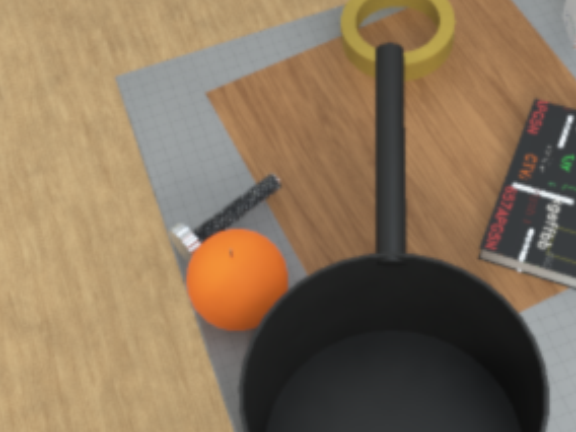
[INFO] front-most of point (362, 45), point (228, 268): point (228, 268)
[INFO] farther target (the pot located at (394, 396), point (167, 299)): point (167, 299)
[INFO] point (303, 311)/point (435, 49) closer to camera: point (303, 311)
